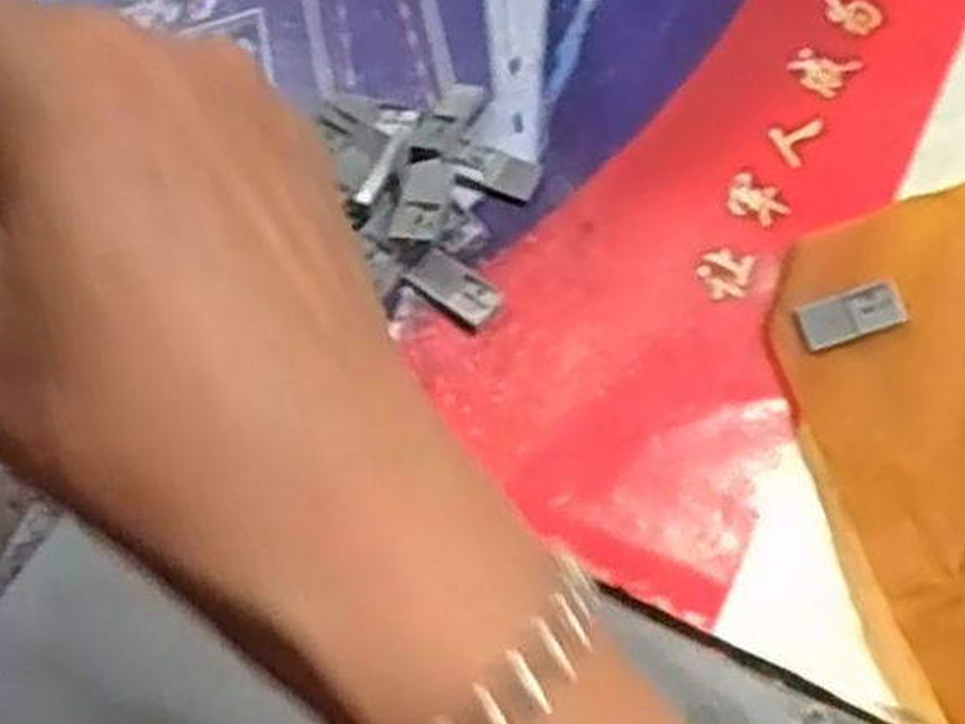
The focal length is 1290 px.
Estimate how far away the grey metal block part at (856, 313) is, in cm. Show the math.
Opposite edges: (797, 335), (902, 300)
True size: about 3.1 cm
Size in pixels = sqrt((902 - 797)^2 + (335 - 300)^2) = 111 px
Distance from the camera = focal length * true size / size in pixels = 1290 * 3.1 / 111 = 36.0 cm
